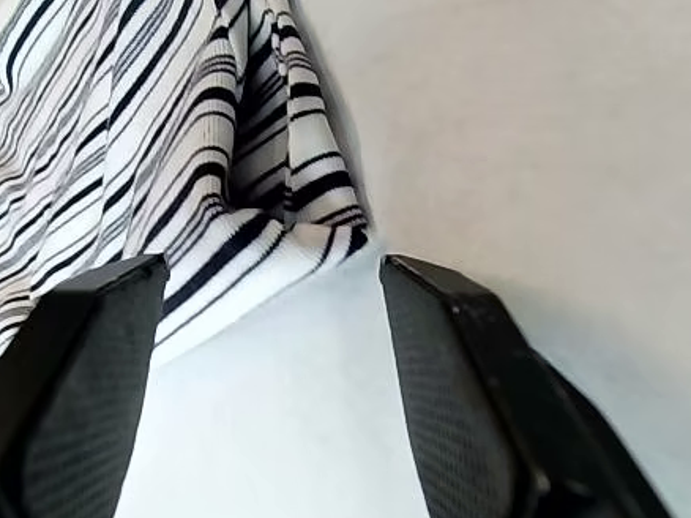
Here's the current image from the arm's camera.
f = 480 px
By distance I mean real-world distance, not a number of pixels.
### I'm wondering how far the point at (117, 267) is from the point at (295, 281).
4.2 cm.

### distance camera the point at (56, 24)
23.5 cm.

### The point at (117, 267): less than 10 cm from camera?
Yep.

